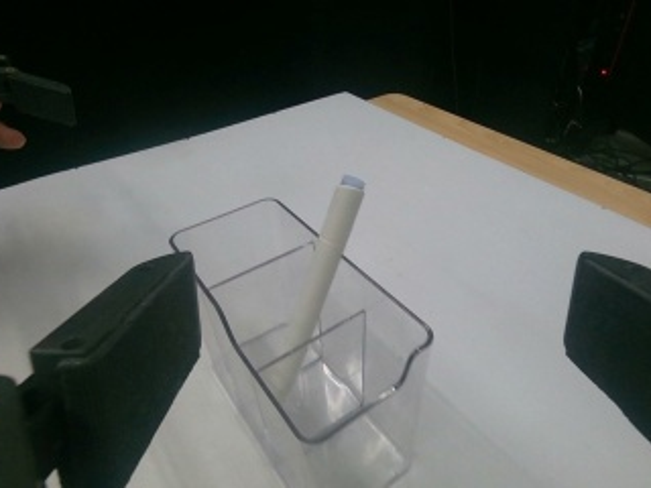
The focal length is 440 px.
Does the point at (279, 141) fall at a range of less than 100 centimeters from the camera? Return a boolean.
True

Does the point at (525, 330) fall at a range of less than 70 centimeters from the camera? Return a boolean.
True

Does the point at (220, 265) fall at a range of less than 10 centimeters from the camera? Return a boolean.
False

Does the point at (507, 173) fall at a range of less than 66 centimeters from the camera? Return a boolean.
True

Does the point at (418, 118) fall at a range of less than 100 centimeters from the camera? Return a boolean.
True

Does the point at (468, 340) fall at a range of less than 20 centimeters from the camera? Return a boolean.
False

